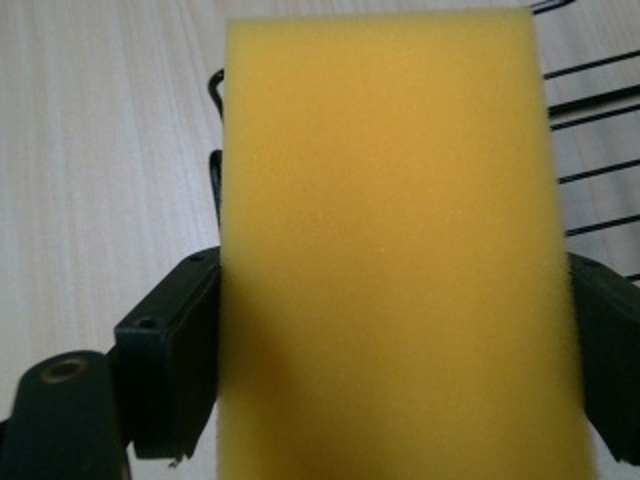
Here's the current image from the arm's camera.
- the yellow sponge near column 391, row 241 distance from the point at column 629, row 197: 0.136 m
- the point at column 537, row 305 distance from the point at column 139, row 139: 0.187 m
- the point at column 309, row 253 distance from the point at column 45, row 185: 0.184 m
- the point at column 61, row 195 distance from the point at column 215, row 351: 0.169 m
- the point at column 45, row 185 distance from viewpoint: 0.211 m
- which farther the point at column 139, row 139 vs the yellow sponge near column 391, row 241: The point at column 139, row 139
